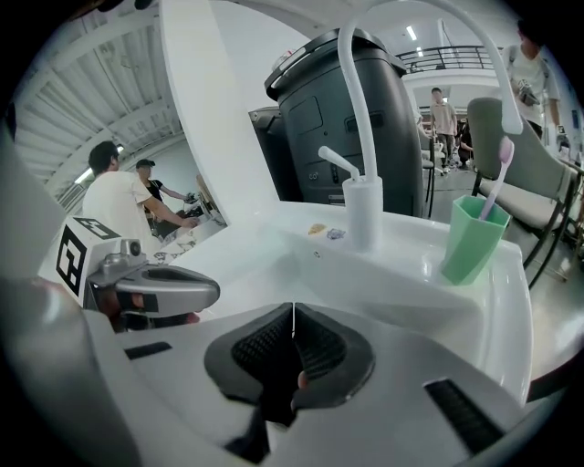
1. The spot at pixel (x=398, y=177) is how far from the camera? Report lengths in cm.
37.3 cm
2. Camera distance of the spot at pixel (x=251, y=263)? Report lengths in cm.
36.3 cm
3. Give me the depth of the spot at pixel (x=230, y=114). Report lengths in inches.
15.0 in
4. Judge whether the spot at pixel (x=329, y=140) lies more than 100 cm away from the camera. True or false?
false
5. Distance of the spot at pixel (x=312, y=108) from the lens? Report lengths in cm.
40.2 cm
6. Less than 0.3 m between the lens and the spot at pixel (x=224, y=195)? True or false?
false
